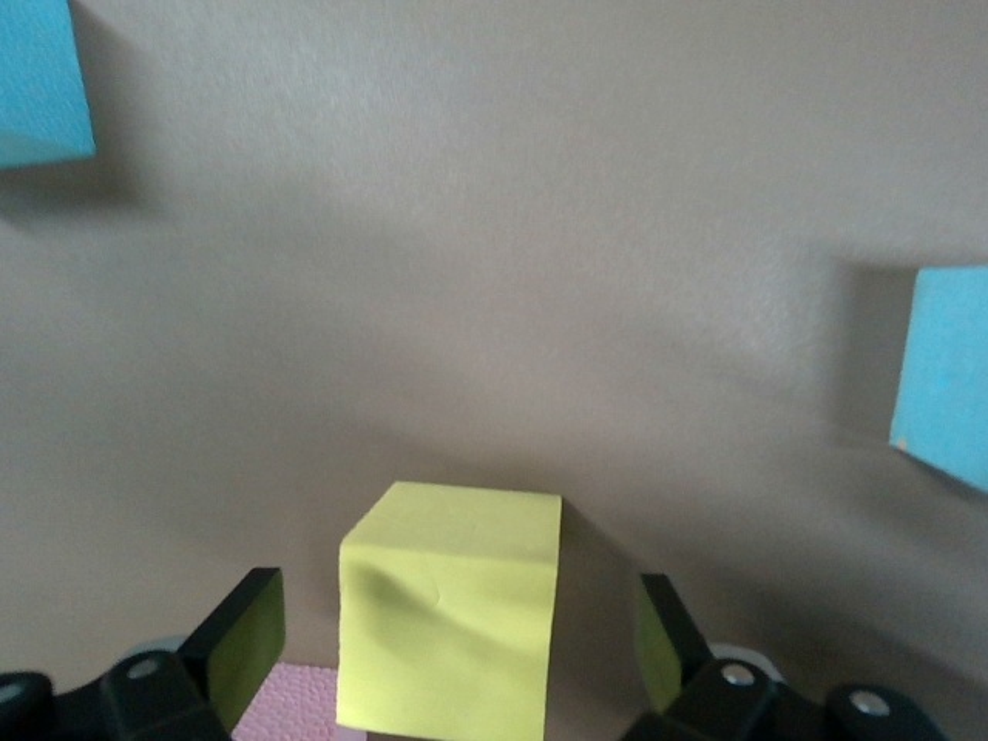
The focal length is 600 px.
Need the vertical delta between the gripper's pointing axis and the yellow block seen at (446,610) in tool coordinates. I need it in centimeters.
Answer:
down: 0.5cm
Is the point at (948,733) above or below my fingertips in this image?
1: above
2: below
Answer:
2
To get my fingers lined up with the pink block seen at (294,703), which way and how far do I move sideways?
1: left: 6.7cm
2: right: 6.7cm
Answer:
1
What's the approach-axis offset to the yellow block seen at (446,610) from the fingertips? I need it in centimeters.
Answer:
0.6cm
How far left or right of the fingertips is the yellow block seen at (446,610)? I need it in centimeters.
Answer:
left: 0.5cm
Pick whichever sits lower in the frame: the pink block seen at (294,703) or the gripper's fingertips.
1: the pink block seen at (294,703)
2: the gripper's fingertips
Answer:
1
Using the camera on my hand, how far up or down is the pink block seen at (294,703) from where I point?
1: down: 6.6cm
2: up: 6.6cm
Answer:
1
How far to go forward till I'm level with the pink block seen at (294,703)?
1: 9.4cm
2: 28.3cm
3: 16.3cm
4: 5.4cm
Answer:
4
